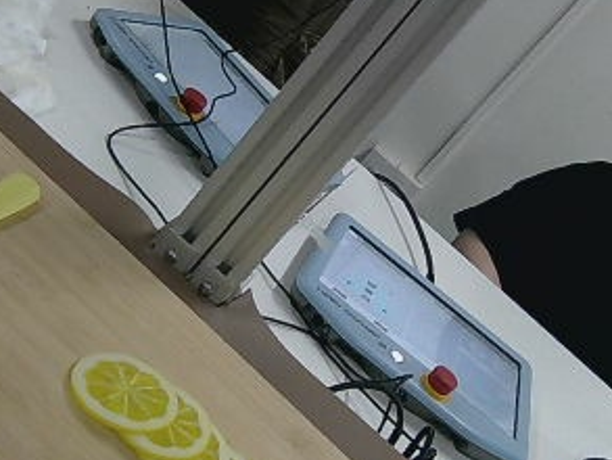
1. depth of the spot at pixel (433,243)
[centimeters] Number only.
132.1
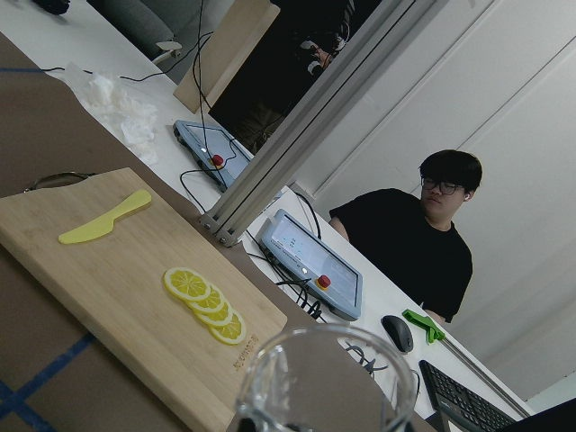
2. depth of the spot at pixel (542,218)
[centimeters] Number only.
234.4
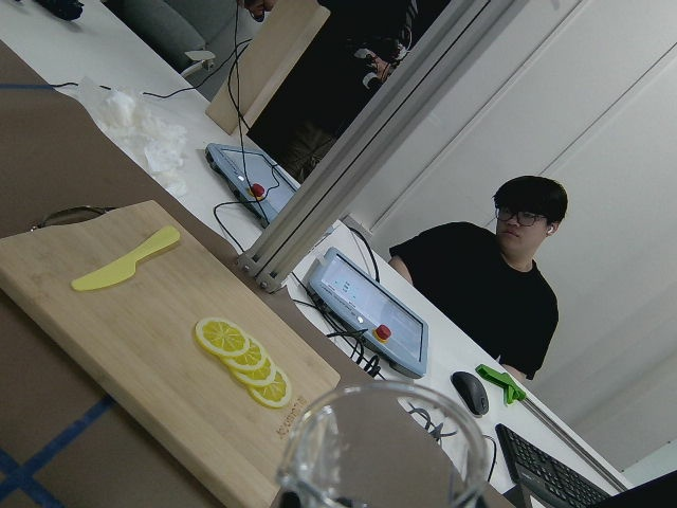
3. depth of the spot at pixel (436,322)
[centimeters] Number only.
128.6
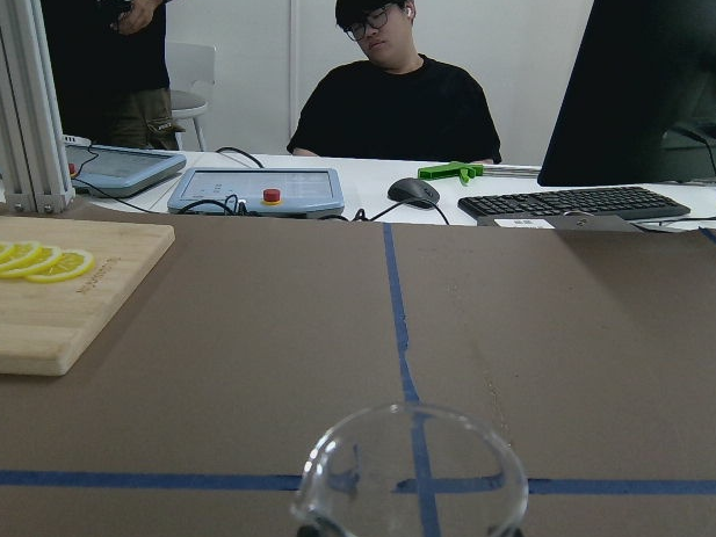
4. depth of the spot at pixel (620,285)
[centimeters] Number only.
53.4
